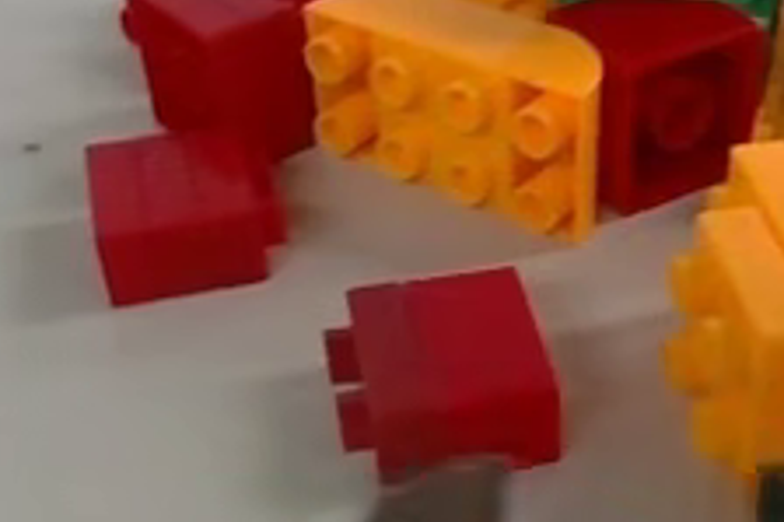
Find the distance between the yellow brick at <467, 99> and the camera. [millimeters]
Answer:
242 millimeters
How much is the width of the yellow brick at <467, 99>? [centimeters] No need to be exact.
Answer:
3 centimeters
